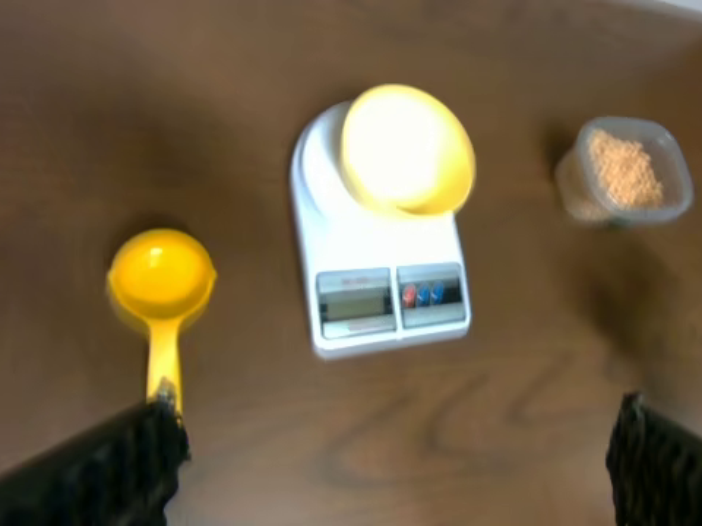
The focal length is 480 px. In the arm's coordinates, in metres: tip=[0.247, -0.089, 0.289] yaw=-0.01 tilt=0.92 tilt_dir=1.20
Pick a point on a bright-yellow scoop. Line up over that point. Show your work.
Bright-yellow scoop: pixel (160, 276)
Going straight down, the gripper lands at: (225, 444)
Offset right in the picture ≈ -0.064 m
Offset up in the picture ≈ 0.115 m
Picture right, in the arm's axes = (cos(yaw), sin(yaw)) = (cos(-0.01), sin(-0.01)) = (1.000, -0.010)
Picture up, in the arm's axes = (-sin(yaw), cos(yaw)) = (0.010, 1.000)
Move = offset right · picture right + offset up · picture up = -0.064 · (1.000, -0.010) + 0.115 · (0.010, 1.000) = (-0.063, 0.116) m
Goal = tip + move = (0.247, -0.089) + (-0.063, 0.116) = (0.184, 0.027) m
Distance to move = √((-0.063)² + 0.116²) = 0.132 m
Lined up already (within 0.02 m)? 0.132 ≥ 0.02, so no
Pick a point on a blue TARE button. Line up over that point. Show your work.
Blue TARE button: pixel (440, 285)
Going straight down, the gripper lands at: (225, 444)
Offset right in the picture ≈ 0.167 m
Offset up in the picture ≈ 0.142 m
Picture right, in the arm's axes = (cos(yaw), sin(yaw)) = (cos(-0.01), sin(-0.01)) = (1.000, -0.010)
Picture up, in the arm's axes = (-sin(yaw), cos(yaw)) = (0.010, 1.000)
Move = offset right · picture right + offset up · picture up = 0.167 · (1.000, -0.010) + 0.142 · (0.010, 1.000) = (0.168, 0.140) m
Goal = tip + move = (0.247, -0.089) + (0.168, 0.140) = (0.415, 0.051) m
Distance to move = √(0.168² + 0.140²) = 0.219 m
Lined up already (within 0.02 m)? 0.219 ≥ 0.02, so no
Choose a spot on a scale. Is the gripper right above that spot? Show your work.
Scale: pixel (382, 262)
Going straight down, the gripper lands at: (225, 444)
Offset right in the picture ≈ 0.106 m
Offset up in the picture ≈ 0.152 m
Picture right, in the arm's axes = (cos(yaw), sin(yaw)) = (cos(-0.01), sin(-0.01)) = (1.000, -0.010)
Picture up, in the arm's axes = (-sin(yaw), cos(yaw)) = (0.010, 1.000)
Move = offset right · picture right + offset up · picture up = 0.106 · (1.000, -0.010) + 0.152 · (0.010, 1.000) = (0.108, 0.151) m
Goal = tip + move = (0.247, -0.089) + (0.108, 0.151) = (0.355, 0.062) m
Distance to move = √(0.108² + 0.151²) = 0.186 m
Lined up (within 0.02 m)? 0.186 ≥ 0.02, so no
